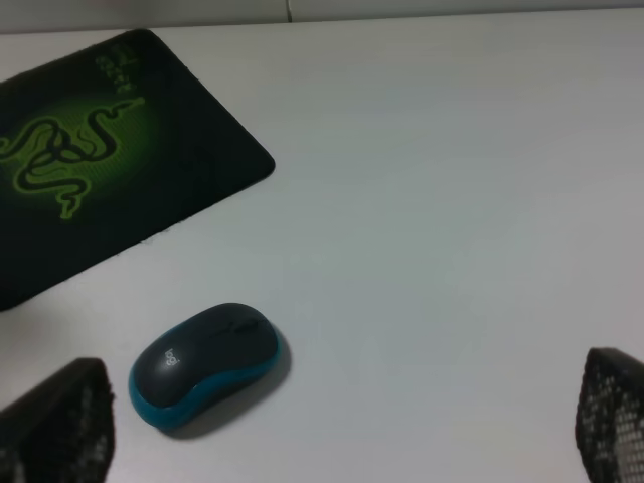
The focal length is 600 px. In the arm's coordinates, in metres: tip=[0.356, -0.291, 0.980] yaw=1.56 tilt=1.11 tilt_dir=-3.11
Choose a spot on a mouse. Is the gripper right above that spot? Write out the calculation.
Mouse: at (211, 356)
Where the gripper would land: below the picture
Gap right in the picture ≈ -0.089 m
Gap up in the picture ≈ 0.138 m
Picture right, in the arm's axes = (cos(yaw), sin(yaw)) = (cos(1.56), sin(1.56)) = (0.011, 1.000)
Picture up, in the arm's axes = (-sin(yaw), cos(yaw)) = (-1.000, 0.011)
Move = gap right × picture right + gap up × picture up = -0.089 × (0.011, 1.000) + 0.138 × (-1.000, 0.011) = (-0.139, -0.087) m
New position = tip + move = (0.356, -0.291) + (-0.139, -0.087) = (0.217, -0.378) m
Distance to move = √((-0.139)² + (-0.087)²) = 0.164 m
Lined up (within 0.02 m)? 0.164 ≥ 0.02, so no
